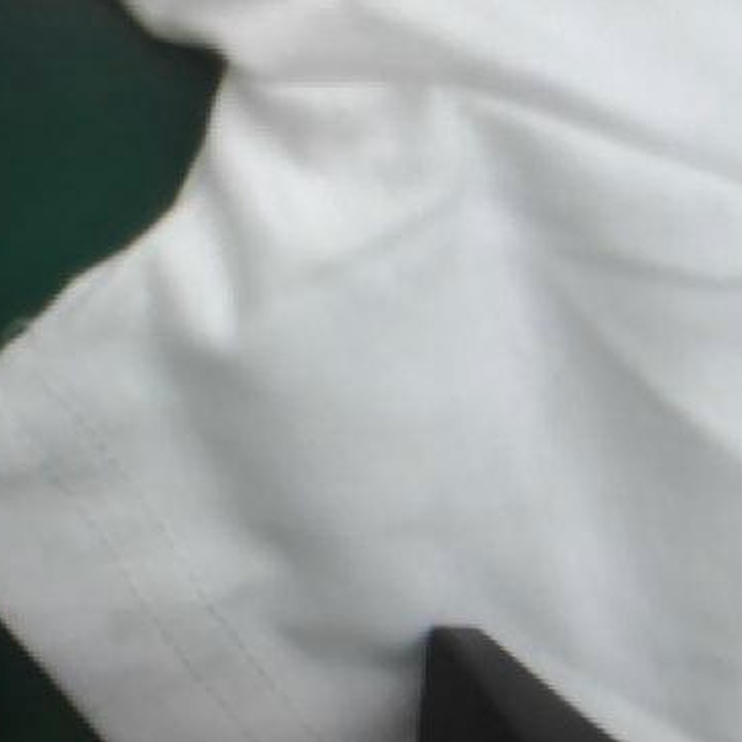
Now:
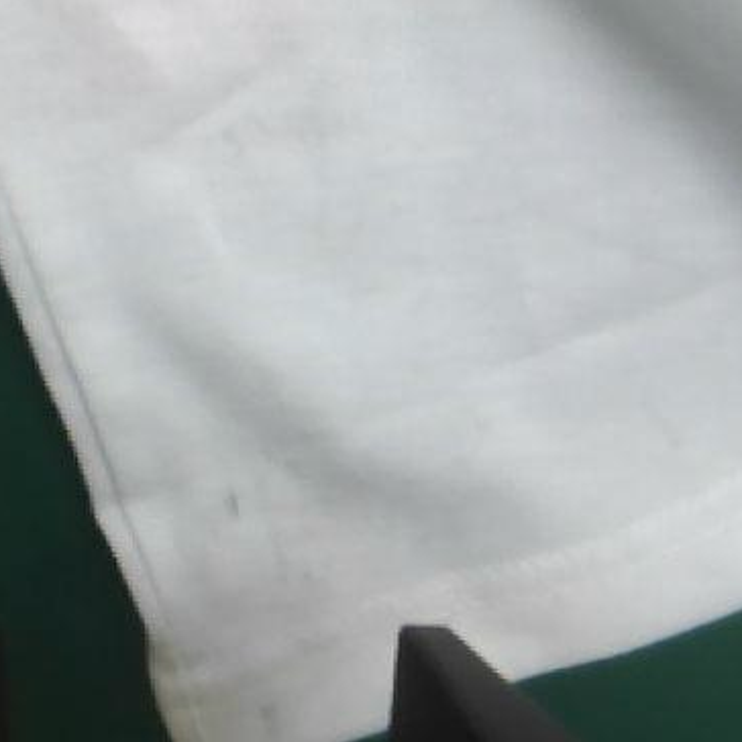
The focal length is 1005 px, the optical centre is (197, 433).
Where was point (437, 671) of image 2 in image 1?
on the gripper
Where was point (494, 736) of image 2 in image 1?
on the gripper
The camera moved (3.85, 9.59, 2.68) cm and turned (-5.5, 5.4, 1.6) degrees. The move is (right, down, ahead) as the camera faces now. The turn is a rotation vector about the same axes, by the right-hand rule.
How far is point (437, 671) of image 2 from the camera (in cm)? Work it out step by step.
Match in image 1: it moves with the camera, so can't triangulate
Estimated depth ≈ 10.2 cm
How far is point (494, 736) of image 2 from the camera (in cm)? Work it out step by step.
Match in image 1: it moves with the camera, so can't triangulate
Estimated depth ≈ 9.0 cm
